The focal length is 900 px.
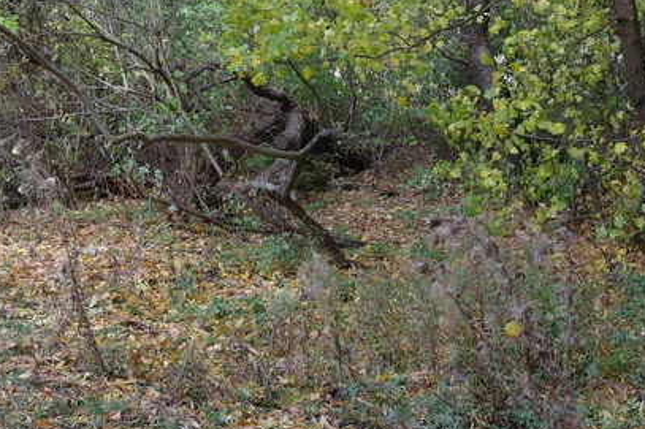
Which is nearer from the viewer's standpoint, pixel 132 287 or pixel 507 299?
pixel 507 299

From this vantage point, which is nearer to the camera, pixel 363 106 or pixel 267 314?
pixel 267 314

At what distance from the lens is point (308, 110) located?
12847 millimetres

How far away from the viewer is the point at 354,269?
8600 mm

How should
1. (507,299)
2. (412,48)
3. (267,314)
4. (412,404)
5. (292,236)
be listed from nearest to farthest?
1. (507,299)
2. (412,404)
3. (267,314)
4. (412,48)
5. (292,236)

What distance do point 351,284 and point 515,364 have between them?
398 centimetres

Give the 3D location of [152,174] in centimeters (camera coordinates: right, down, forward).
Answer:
(-212, -50, 1141)

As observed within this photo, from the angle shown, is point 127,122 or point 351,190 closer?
point 127,122

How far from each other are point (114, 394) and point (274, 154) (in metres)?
3.50

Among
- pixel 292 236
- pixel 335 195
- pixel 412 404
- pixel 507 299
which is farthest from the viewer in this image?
pixel 335 195

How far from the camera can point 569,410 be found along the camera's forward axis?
314 cm

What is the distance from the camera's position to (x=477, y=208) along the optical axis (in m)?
8.15

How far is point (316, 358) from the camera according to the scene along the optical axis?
20.1 ft

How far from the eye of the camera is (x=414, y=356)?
19.4ft

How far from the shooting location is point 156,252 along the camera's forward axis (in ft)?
32.1

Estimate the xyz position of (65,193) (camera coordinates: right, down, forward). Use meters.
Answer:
(-3.13, -0.25, 11.20)

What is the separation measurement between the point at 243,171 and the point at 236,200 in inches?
58.3

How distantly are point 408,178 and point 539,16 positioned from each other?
409 cm

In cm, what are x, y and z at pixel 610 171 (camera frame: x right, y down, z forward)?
(263, -39, 811)

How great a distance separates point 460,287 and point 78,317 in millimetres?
2741

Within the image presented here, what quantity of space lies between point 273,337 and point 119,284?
249 cm

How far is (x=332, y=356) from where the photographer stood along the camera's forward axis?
20.0 ft

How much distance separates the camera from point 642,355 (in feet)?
19.6
